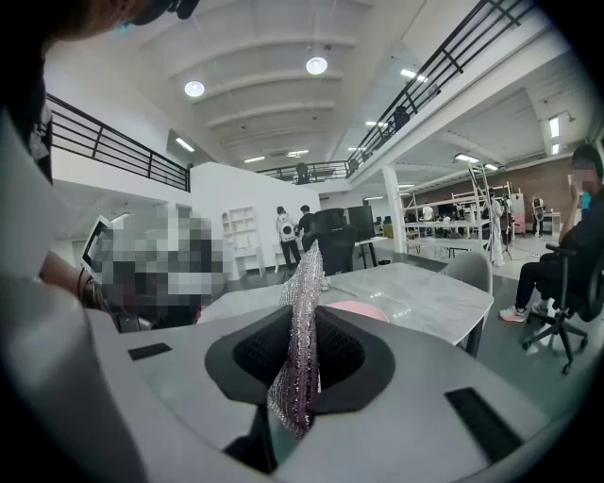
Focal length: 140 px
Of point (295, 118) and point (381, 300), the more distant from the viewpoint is point (295, 118).
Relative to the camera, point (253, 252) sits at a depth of 3.87 metres.
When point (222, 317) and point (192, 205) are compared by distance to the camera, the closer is point (222, 317).
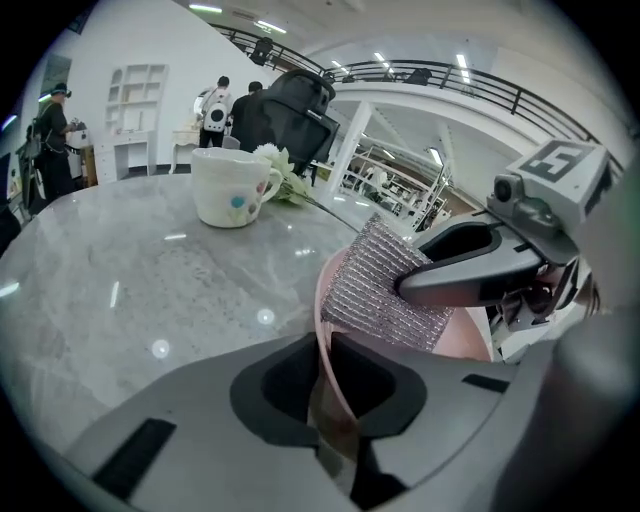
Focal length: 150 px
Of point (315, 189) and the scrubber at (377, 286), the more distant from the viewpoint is point (315, 189).
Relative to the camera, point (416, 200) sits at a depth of 2.46 metres.
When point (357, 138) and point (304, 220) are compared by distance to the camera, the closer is point (304, 220).
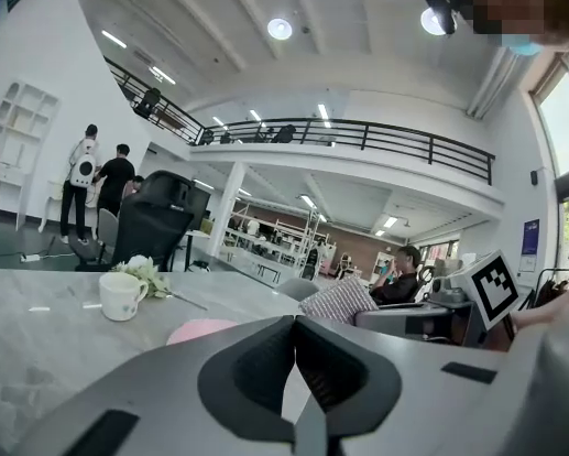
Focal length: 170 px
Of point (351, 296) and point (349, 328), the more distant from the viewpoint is point (351, 296).
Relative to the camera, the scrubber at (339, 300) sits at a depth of 0.19 metres.
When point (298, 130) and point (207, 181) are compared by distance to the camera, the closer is point (298, 130).
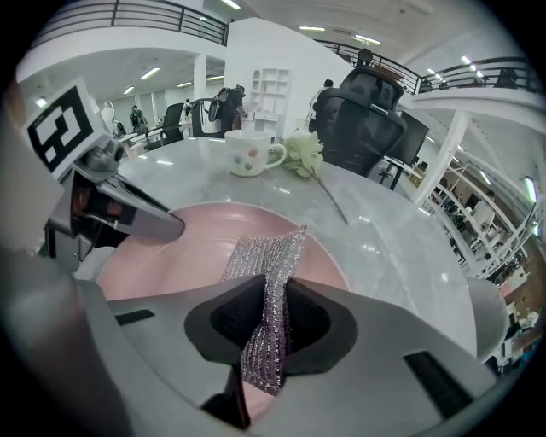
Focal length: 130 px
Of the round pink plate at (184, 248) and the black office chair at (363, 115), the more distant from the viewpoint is the black office chair.
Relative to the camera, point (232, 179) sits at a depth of 0.27 metres.
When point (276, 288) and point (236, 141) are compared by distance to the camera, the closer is point (276, 288).
